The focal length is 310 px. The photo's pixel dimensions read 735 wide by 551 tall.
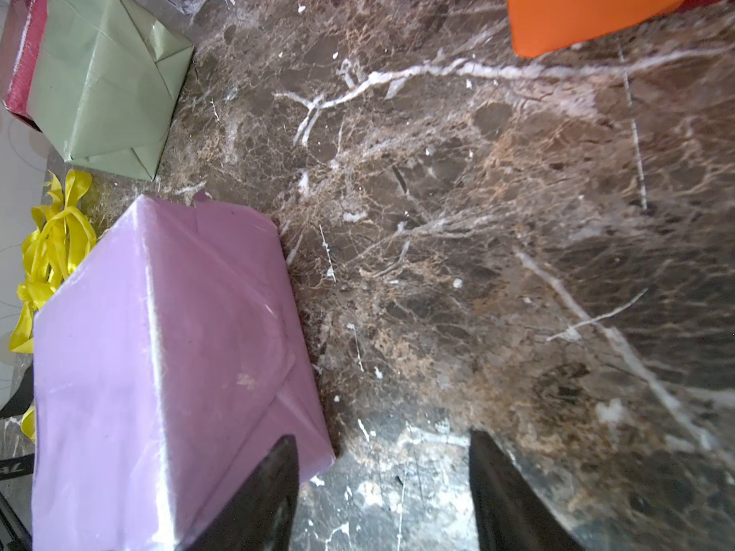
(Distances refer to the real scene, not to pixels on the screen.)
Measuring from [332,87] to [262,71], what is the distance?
78mm

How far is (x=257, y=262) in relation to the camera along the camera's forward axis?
0.570 feet

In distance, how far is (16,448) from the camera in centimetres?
44.7

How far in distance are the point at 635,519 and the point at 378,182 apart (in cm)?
16.1

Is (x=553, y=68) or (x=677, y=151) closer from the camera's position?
(x=677, y=151)

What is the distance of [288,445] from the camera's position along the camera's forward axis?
8.9cm

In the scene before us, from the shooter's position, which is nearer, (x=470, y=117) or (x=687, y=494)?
(x=687, y=494)

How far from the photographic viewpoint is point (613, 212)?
108 millimetres

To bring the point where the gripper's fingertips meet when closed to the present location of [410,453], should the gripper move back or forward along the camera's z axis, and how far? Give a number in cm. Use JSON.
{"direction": "forward", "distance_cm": 4.5}

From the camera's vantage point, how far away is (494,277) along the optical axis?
0.128 meters

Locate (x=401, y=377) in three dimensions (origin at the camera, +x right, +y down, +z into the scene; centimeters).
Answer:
(1.7, 4.5, 14.6)

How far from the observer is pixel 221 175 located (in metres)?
0.248

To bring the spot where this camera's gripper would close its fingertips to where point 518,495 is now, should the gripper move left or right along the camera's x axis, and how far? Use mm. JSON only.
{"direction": "right", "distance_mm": 28}

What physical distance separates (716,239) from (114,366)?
0.223 metres

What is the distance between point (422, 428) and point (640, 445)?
77 millimetres

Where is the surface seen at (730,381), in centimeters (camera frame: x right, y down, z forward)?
(11.0, 3.0, 8.8)

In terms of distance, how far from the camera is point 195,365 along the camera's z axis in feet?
0.407

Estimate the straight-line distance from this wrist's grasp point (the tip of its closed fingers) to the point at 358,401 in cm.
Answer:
6.4

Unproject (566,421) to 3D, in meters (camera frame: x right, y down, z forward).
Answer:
(0.073, 0.050, 0.109)

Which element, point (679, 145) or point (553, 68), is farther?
point (553, 68)

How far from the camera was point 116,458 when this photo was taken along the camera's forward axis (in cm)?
12.3

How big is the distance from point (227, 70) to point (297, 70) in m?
0.089

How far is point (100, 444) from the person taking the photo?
13.1 cm

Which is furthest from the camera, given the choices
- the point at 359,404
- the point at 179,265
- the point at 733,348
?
the point at 359,404

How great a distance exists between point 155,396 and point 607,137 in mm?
187

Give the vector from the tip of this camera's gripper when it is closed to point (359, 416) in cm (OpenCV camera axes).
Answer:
(-0.9, 1.6, 6.1)

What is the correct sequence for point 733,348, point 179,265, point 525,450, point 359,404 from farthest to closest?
point 359,404
point 179,265
point 525,450
point 733,348
